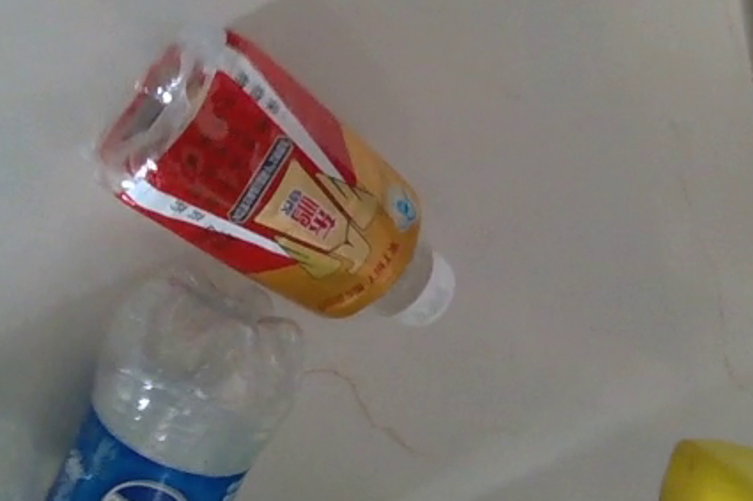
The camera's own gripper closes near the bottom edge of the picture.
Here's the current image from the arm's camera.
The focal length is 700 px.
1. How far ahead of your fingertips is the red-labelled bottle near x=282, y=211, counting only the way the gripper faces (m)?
0.112 m
